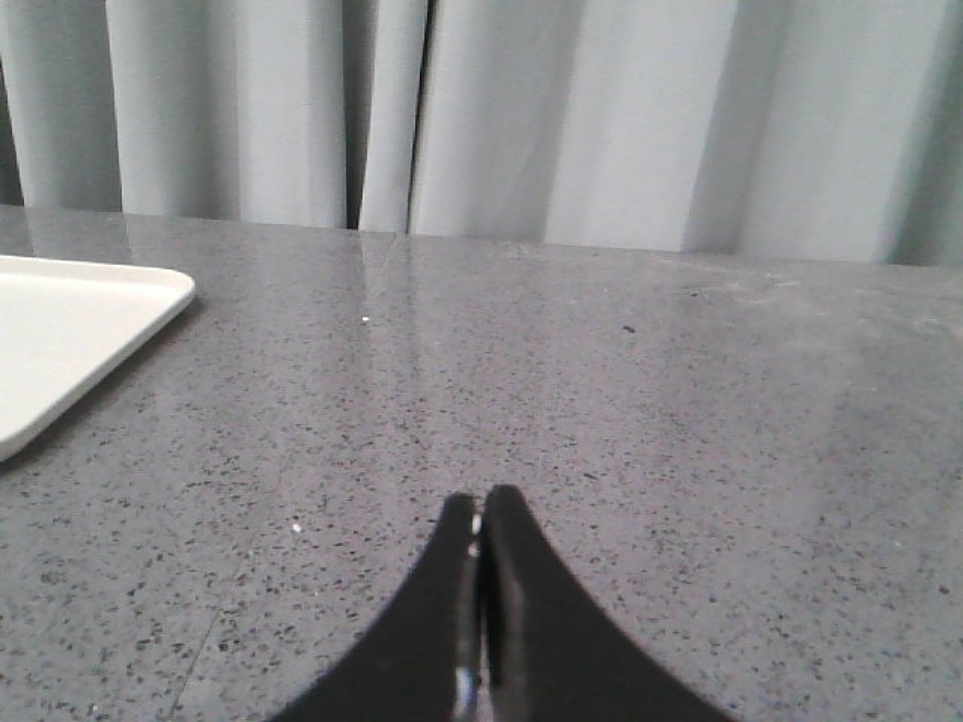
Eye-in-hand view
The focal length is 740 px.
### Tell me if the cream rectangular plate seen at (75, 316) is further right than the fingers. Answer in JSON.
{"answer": false}

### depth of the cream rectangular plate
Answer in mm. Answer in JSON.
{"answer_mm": 411}

